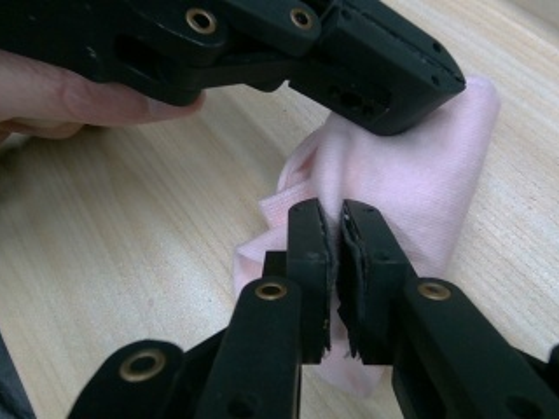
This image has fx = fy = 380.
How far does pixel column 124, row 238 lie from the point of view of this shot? Depth: 14 centimetres.
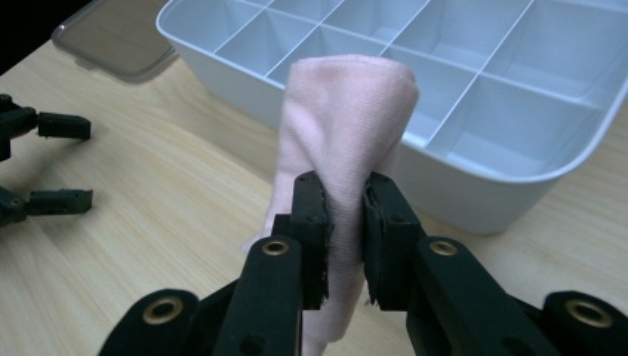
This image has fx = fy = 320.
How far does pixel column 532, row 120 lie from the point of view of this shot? Depth: 19 centimetres.
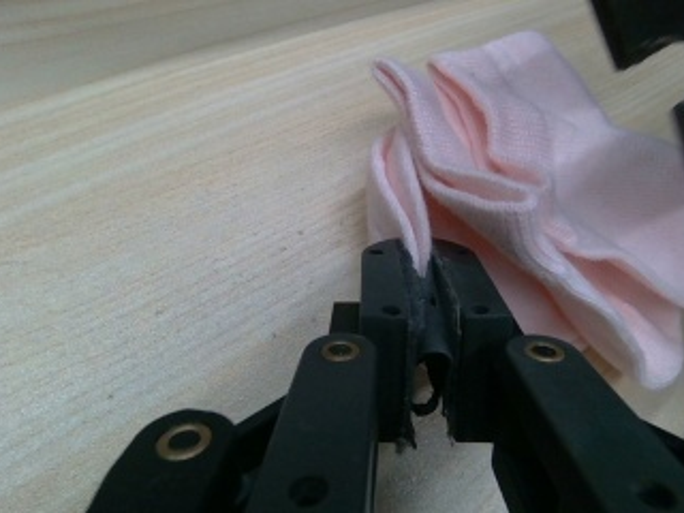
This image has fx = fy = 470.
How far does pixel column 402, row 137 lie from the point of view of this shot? Depth: 10 centimetres.
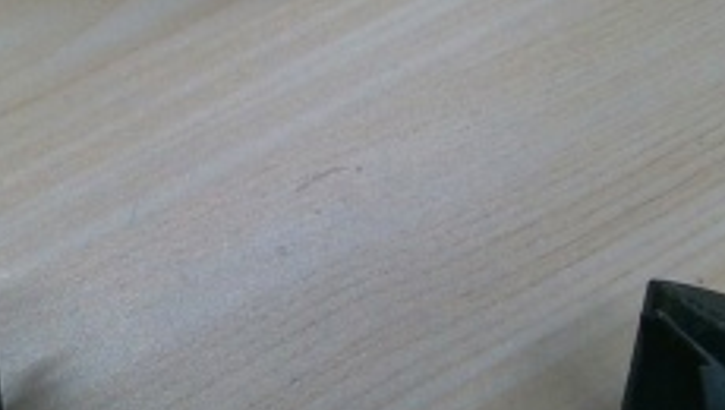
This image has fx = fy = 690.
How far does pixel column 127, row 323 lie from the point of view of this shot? Depth: 10 centimetres.
